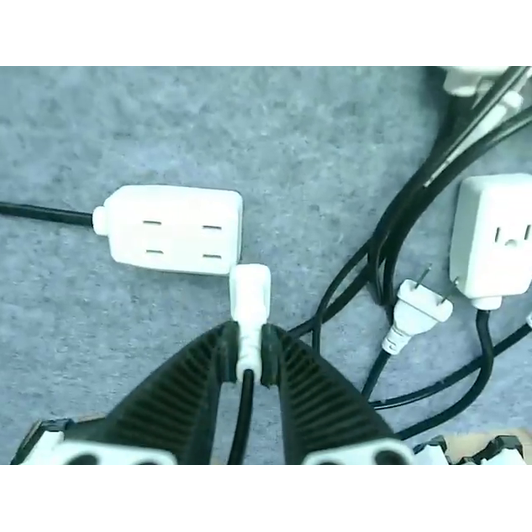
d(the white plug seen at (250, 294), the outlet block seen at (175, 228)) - 3.7 centimeters
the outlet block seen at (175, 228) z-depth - 14.0 centimeters
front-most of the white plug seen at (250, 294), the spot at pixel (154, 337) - The white plug seen at (250, 294)
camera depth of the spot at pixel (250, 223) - 16.2 centimeters
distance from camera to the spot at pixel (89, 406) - 21.4 centimeters
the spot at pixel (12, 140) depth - 14.2 centimeters
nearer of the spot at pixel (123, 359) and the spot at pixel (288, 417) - The spot at pixel (288, 417)
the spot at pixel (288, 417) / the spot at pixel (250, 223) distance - 9.2 centimeters
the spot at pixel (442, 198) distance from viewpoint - 16.0 centimeters
